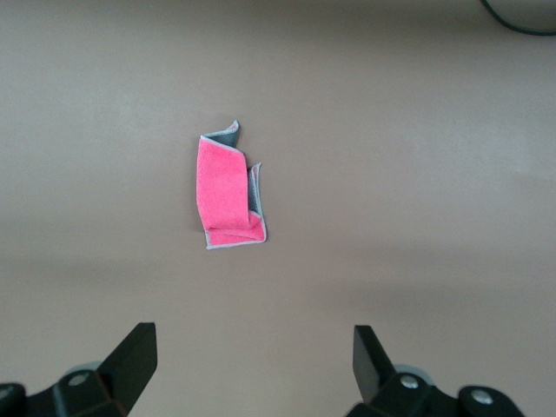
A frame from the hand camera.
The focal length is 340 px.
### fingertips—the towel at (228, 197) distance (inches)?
15.5

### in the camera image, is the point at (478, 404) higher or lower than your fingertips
lower

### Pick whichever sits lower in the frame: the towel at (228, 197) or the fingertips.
the fingertips

